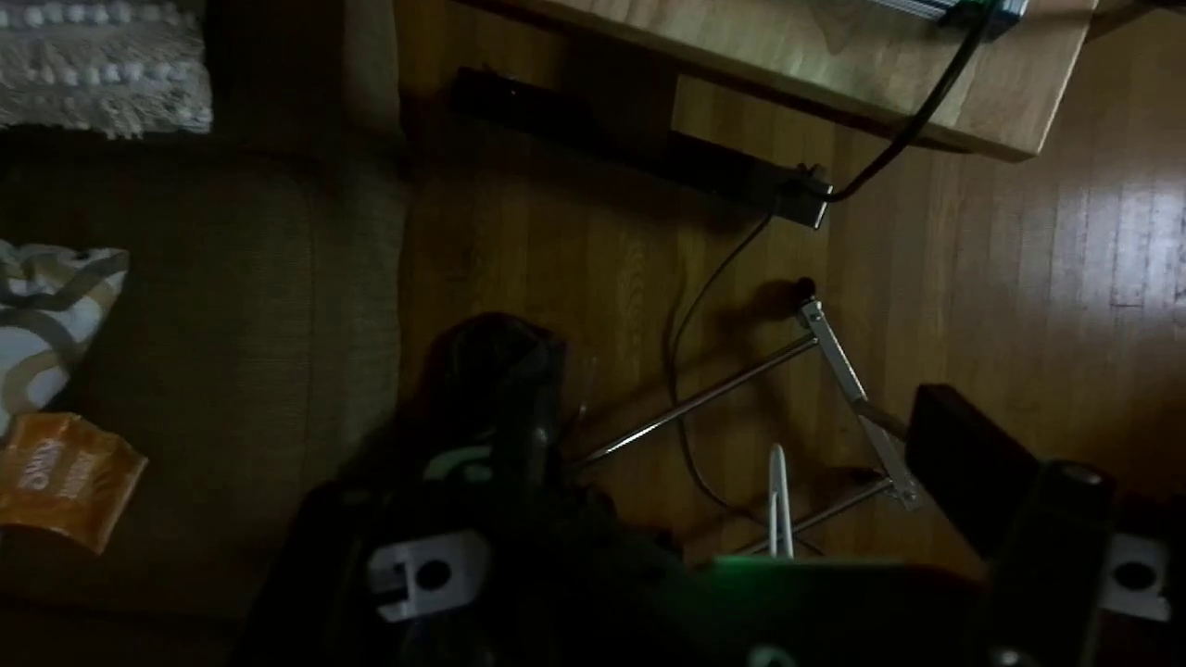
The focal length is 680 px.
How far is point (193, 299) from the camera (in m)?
0.78
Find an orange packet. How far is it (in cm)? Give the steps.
Position in the image: (71, 469)
Edges: (39, 527), (89, 423)
Size in the image = sqrt((89 - 39)**2 + (527 - 423)**2) = 115 px
Actual size ~ 12.9 cm
Distance = focal length * actual size / size in the image = 680 * 12.9 / 115 = 76.3 cm
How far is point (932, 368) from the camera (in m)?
1.16
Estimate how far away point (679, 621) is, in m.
0.07
